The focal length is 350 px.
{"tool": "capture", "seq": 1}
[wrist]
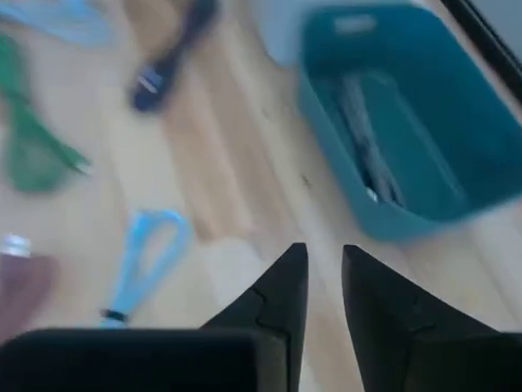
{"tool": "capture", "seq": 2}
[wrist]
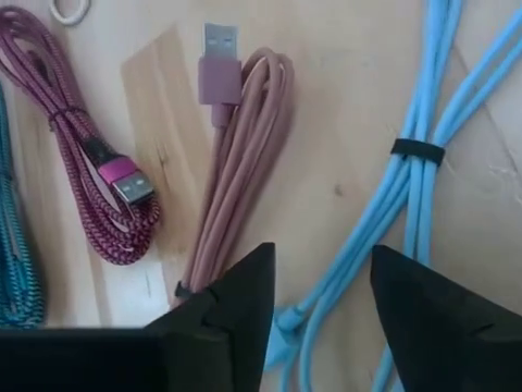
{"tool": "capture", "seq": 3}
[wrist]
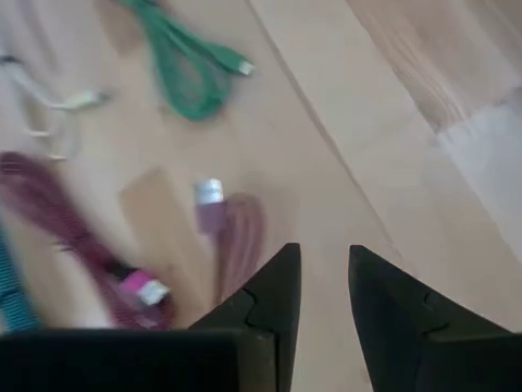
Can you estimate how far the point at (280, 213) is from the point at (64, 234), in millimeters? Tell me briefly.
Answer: About 145 mm.
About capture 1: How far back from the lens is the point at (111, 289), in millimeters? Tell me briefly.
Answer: Close to 260 mm.
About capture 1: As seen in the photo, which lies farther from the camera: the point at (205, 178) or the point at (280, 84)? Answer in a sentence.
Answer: That would be the point at (280, 84).
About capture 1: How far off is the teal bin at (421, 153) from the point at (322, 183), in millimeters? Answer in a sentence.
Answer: I'd say 108 mm.
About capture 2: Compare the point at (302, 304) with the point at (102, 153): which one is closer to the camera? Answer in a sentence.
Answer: It looks like the point at (302, 304) is nearer.
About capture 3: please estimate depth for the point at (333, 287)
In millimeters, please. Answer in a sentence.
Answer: The point at (333, 287) sits about 170 mm away.
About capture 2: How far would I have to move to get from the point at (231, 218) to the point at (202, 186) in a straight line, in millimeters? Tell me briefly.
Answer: About 21 mm, straight-line.
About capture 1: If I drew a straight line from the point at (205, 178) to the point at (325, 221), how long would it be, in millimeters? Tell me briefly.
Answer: 109 mm or so.
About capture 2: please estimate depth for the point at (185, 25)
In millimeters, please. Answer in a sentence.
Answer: The depth is 143 mm.
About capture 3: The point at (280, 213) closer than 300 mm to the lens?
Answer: Yep
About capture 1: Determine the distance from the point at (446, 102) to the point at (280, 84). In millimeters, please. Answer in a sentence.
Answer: That's roughly 164 mm.
